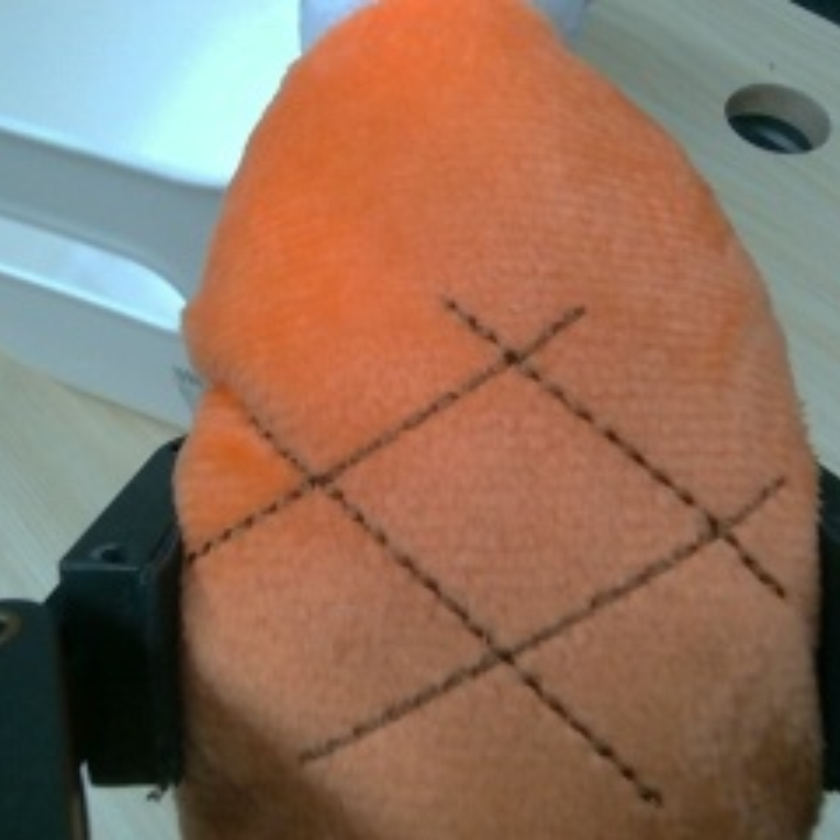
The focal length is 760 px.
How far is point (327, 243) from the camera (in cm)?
7.3
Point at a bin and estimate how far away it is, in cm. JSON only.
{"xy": [8, 194], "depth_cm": 17.1}
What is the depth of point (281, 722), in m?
0.068
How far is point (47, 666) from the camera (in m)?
0.061
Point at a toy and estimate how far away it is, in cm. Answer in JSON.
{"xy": [498, 456], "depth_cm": 6.7}
